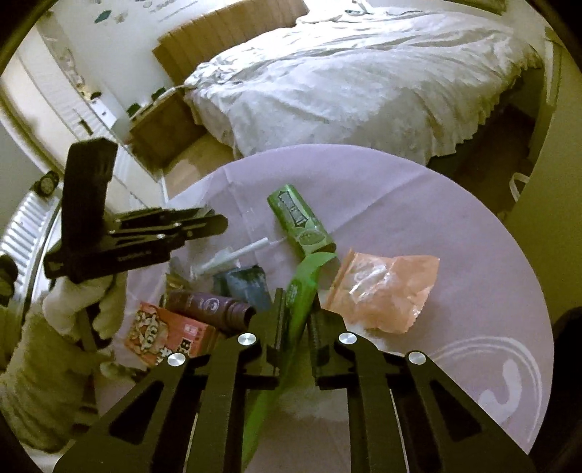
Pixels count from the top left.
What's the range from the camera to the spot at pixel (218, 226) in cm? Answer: 20.3 cm
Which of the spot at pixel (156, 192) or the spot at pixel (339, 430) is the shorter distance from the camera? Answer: The spot at pixel (339, 430)
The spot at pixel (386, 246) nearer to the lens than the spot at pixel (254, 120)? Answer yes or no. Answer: Yes
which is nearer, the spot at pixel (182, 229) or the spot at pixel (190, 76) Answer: The spot at pixel (182, 229)
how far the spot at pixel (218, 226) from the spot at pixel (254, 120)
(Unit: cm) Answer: 40.2 cm
